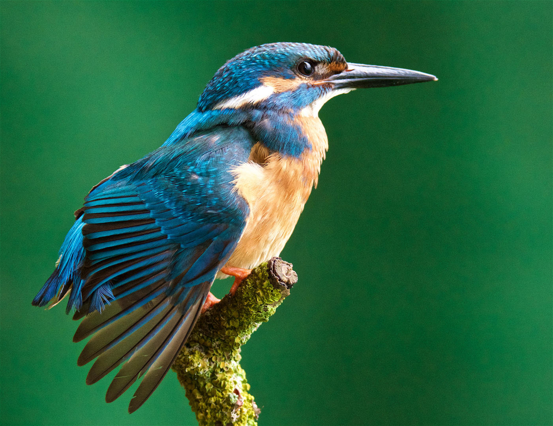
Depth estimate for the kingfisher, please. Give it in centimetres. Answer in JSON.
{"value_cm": 25.6}

